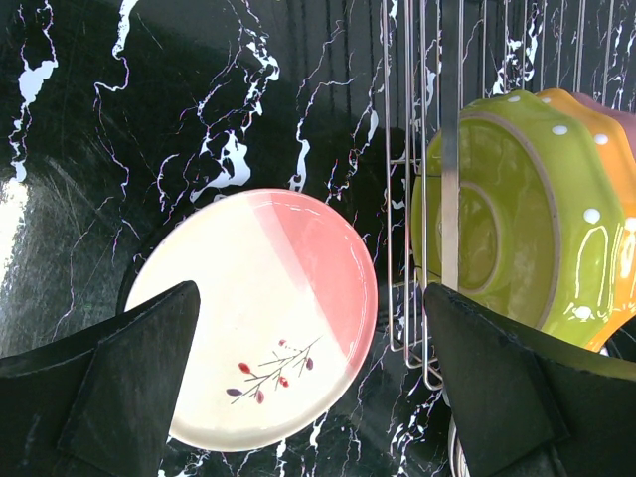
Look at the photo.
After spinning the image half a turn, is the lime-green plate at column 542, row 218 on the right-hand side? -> no
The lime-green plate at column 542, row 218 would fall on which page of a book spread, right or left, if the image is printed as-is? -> right
